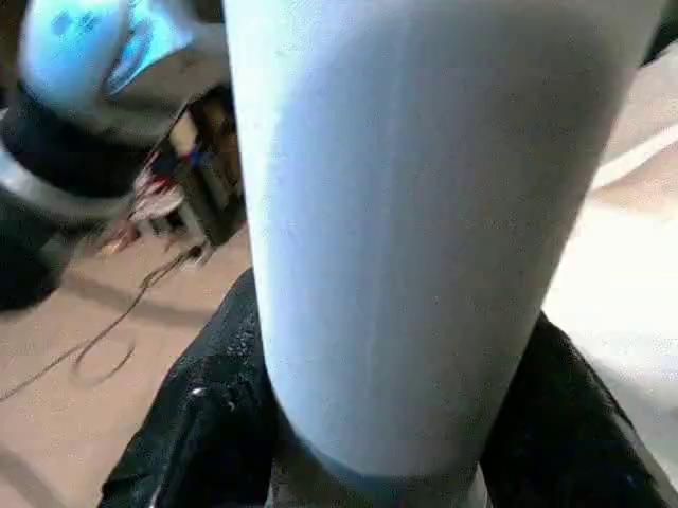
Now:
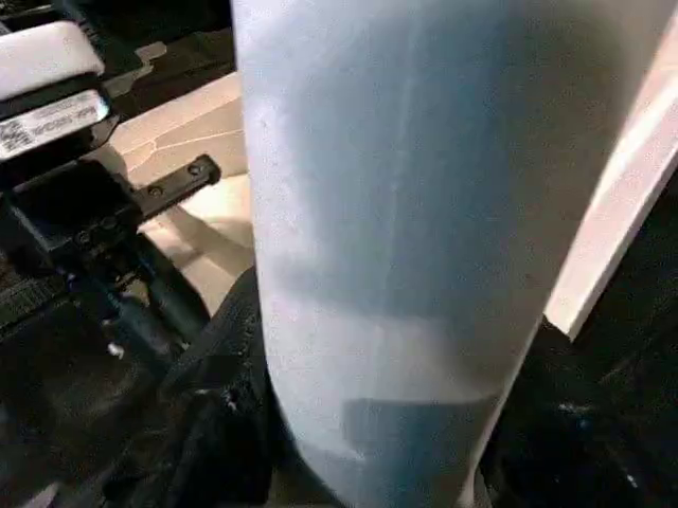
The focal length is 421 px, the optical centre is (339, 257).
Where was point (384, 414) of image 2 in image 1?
moved
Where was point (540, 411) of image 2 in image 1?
on the gripper
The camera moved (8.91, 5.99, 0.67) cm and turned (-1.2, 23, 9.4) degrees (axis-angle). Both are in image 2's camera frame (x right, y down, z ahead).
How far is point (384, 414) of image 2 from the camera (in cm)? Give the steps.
In image 1: it moved, so can't triangulate
Depth by eye ≈ 6.0 cm
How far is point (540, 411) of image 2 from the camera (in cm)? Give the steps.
In image 1: it moves with the camera, so can't triangulate
Depth by eye ≈ 6.2 cm
